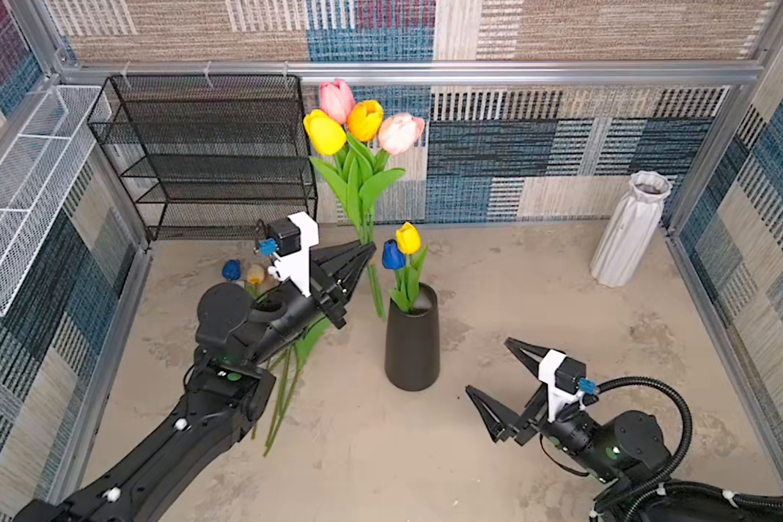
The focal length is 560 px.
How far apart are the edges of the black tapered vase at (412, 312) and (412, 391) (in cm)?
17.0
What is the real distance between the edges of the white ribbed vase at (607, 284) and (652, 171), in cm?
23.6
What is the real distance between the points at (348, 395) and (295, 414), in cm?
9.6
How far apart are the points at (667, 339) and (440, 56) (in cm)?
67.4
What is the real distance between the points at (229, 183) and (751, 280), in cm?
104.4
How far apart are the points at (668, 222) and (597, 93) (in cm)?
40.0
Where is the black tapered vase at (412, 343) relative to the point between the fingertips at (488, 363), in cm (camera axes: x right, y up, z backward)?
-9.8, 1.0, -15.4
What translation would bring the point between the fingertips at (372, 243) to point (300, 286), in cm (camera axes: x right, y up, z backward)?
-7.9, -5.2, 5.8
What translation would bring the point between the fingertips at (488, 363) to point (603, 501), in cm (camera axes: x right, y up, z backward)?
12.5, -15.6, 8.3
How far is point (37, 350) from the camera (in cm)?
89.6
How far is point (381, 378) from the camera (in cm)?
99.3
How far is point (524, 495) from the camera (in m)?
0.87
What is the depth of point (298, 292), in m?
0.65
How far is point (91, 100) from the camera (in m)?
0.90
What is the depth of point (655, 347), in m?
1.05
